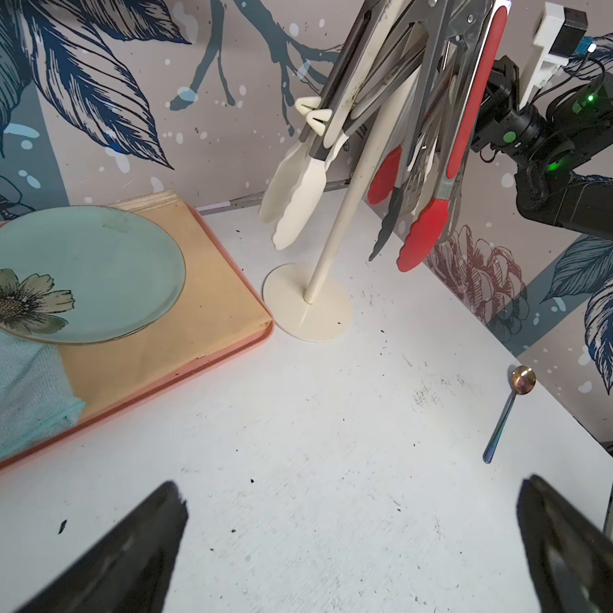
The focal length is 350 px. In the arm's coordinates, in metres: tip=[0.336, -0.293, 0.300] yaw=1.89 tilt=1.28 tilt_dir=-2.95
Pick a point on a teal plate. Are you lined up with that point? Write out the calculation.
Teal plate: at (77, 275)
Spot straight below the gripper: (213, 610)
Offset right in the image ≈ -0.224 m
Offset up in the image ≈ 0.269 m
Image right, in the arm's axes = (cos(yaw), sin(yaw)) = (cos(1.89), sin(1.89)) = (-0.314, 0.949)
Image up, in the arm's axes = (-sin(yaw), cos(yaw)) = (-0.949, -0.314)
Move = offset right × image right + offset up × image up = -0.224 × (-0.314, 0.949) + 0.269 × (-0.949, -0.314) = (-0.185, -0.297) m
Goal = tip + move = (0.336, -0.293) + (-0.185, -0.297) = (0.151, -0.590) m
Distance to move = √((-0.185)² + (-0.297)²) = 0.350 m
Lined up (within 0.02 m)? 0.350 ≥ 0.02, so no
